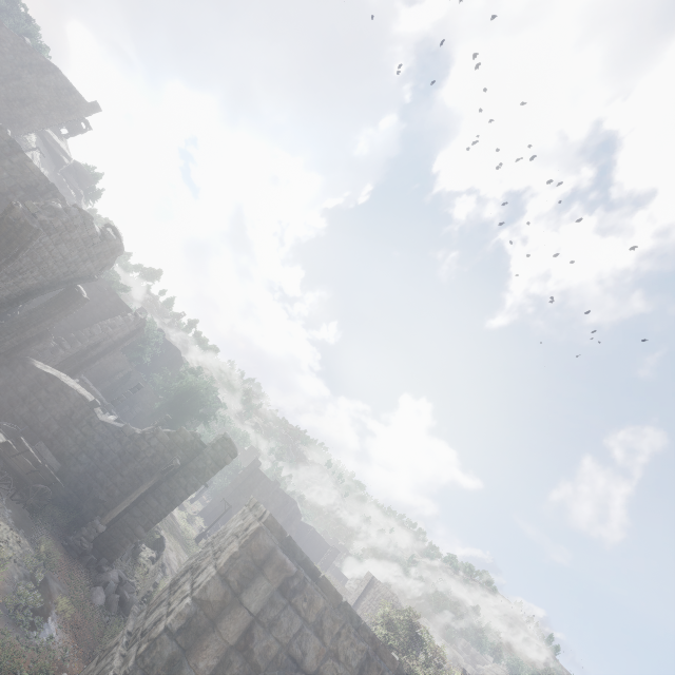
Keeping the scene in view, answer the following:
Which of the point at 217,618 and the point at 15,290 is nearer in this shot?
the point at 217,618

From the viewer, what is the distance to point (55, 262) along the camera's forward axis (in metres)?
11.6

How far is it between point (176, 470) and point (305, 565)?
1115 cm

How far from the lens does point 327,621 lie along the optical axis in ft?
25.8

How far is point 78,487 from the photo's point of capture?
14953 mm

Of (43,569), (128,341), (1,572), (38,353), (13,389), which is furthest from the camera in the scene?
(128,341)

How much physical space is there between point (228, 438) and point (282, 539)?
35.0ft

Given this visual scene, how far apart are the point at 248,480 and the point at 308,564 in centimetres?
5427

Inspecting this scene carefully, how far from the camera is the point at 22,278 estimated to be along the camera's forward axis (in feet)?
36.8

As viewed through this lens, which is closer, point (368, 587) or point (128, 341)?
point (128, 341)

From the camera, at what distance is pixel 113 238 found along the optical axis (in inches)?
501

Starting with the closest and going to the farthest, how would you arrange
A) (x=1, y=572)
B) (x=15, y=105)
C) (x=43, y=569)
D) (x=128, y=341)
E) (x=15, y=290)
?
(x=1, y=572) < (x=43, y=569) < (x=15, y=290) < (x=128, y=341) < (x=15, y=105)

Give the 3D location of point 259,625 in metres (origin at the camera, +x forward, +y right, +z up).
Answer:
(7.35, -1.69, -6.28)

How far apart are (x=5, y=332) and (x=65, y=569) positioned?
954 cm

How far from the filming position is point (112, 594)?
42.0 feet

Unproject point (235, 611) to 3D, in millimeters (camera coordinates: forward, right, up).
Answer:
(7082, -2136, -5743)

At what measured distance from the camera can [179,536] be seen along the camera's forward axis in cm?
3147

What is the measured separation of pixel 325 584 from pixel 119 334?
73.1 feet

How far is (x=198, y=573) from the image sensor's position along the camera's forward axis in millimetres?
7980

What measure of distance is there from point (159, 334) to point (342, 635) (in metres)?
50.9

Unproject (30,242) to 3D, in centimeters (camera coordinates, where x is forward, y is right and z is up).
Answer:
(966, -880, 273)

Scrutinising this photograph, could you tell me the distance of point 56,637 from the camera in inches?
361

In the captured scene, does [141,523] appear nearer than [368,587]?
Yes
